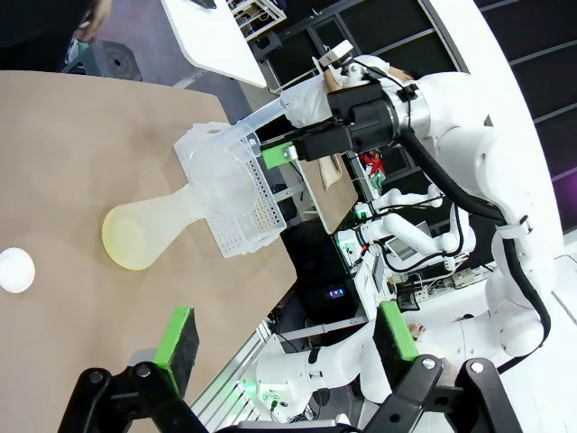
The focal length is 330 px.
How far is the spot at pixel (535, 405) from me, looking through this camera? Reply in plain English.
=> Along the camera's viewing axis, the spot at pixel (535, 405) is 179.1 cm out.
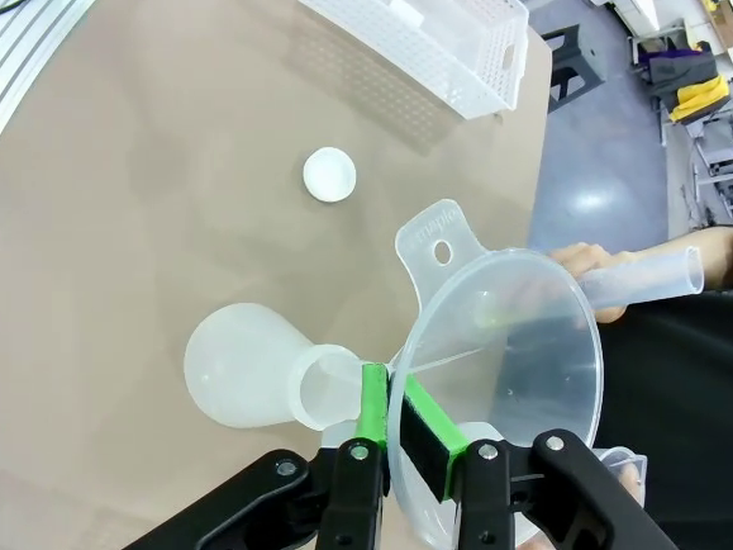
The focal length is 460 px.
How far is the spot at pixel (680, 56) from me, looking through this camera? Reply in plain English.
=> Along the camera's viewing axis, the spot at pixel (680, 56) is 256.4 cm out.
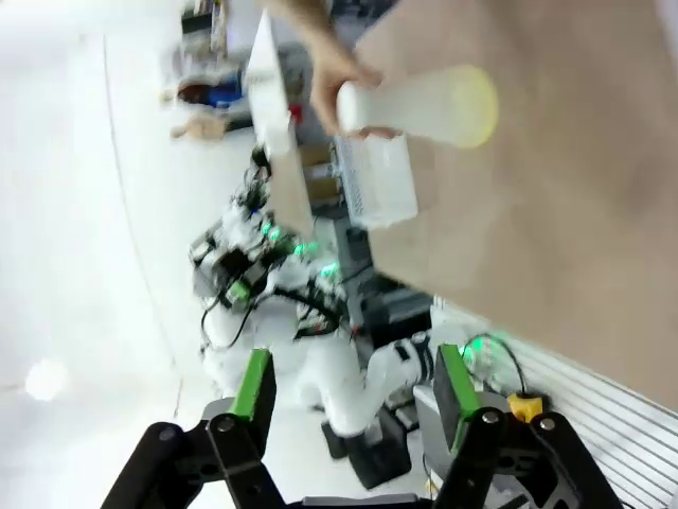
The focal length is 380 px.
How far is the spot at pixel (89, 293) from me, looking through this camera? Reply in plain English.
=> Along the camera's viewing axis, the spot at pixel (89, 293) is 393.5 cm out.
